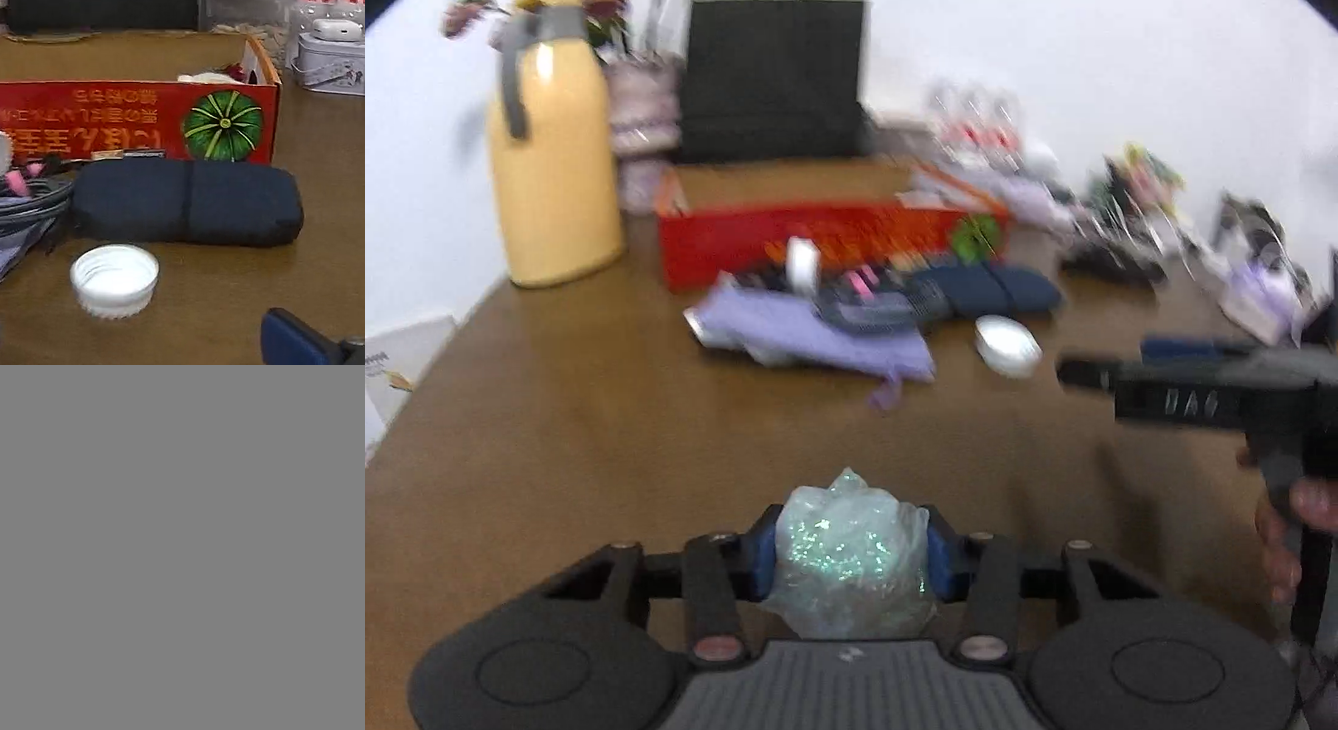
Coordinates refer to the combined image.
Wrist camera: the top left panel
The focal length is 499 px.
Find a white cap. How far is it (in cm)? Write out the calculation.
Pixel: (114, 274)
Edge pixels: (70, 282), (158, 282)
Size in pixels = 158 - 70 = 88 px
True size: about 4.2 cm
Depth = focal length * true size / size in pixels = 499 * 4.2 / 88 = 23.8 cm
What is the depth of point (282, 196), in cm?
28.4
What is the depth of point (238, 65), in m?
0.533
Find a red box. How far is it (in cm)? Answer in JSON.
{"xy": [80, 106], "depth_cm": 35.4}
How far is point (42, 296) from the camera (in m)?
0.247
